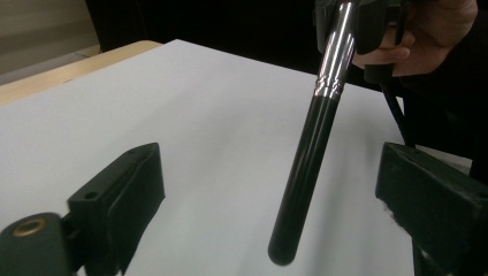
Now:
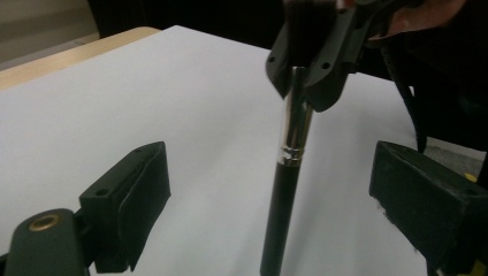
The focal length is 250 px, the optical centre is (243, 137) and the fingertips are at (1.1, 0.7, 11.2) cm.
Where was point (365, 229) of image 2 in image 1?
[367, 229]
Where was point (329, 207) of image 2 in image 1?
[332, 209]
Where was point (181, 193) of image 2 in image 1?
[177, 196]
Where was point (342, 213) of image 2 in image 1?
[345, 214]
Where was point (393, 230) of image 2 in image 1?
[400, 232]
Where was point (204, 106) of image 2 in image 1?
[204, 115]
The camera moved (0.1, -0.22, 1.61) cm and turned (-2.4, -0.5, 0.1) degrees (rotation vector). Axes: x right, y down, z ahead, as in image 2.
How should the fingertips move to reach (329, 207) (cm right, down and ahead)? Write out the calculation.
In image 1: (332, 209)
Lens distortion: small
With the camera's turn undone = (332, 209) rotated by (2.4, 0.5, -0.1) degrees = (334, 198)
Parallax in y = 198 − 207 = -9 px, too small to triangulate
Depth ≈ 22.6 cm
Right of the camera = (x − centre x) × depth ÷ focal length = (329 − 243) × 22.6 ÷ 250 = 7.8 cm
Down from the camera = (y − centre y) × depth ÷ focal length = (207 − 137) × 22.6 ÷ 250 = 6.3 cm
From the fingertips = (right, down, depth) − fingertips = (7.8, 6.3, 22.6) − (1.1, 0.7, 11.2) = (6.7, 5.6, 11.4) cm
Would the fingertips close on that exact spot? no
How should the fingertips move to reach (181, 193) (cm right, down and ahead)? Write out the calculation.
In image 1: (177, 196)
Lens distortion: small
With the camera's turn undone = (177, 196) rotated by (2.4, 0.5, -0.1) degrees = (180, 185)
Parallax in y = 185 − 193 = -8 px, too small to triangulate
Depth ≈ 22.3 cm
Right of the camera = (x − centre x) × depth ÷ focal length = (181 − 243) × 22.3 ÷ 250 = -5.5 cm
Down from the camera = (y − centre y) × depth ÷ focal length = (193 − 137) × 22.3 ÷ 250 = 5.0 cm
From the fingertips = (right, down, depth) − fingertips = (-5.5, 5.0, 22.3) − (1.1, 0.7, 11.2) = (-6.6, 4.3, 11.1) cm
Would the fingertips close on that exact spot? no
